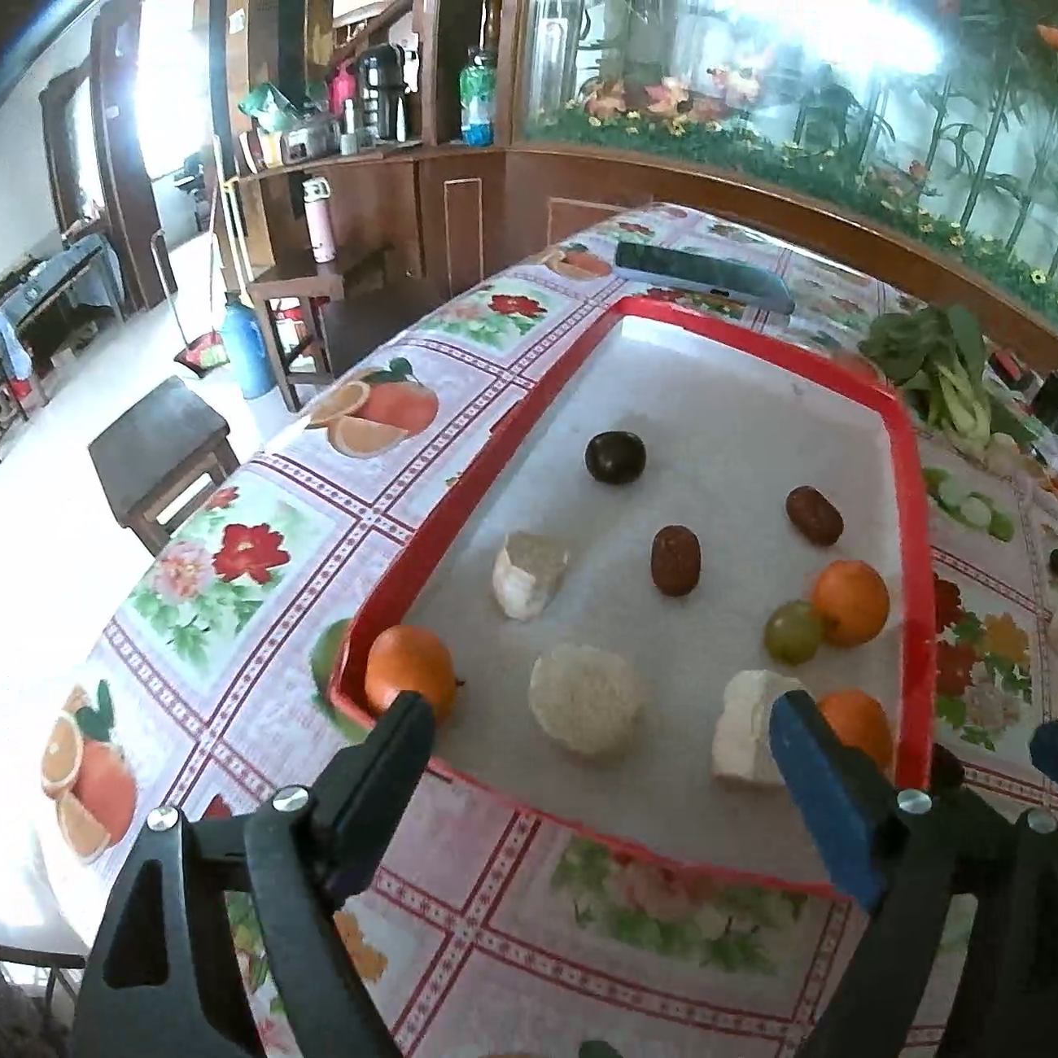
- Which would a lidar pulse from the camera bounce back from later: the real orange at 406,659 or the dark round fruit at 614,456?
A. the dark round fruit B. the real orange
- A
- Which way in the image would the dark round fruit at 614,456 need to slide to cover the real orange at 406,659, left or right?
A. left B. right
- A
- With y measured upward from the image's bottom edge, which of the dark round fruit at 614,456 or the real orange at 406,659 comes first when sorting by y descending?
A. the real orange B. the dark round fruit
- B
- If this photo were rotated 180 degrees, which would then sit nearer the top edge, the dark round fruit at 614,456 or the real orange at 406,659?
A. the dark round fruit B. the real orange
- B
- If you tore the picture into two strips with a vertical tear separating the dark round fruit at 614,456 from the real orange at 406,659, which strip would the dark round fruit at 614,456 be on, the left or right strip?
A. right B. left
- A
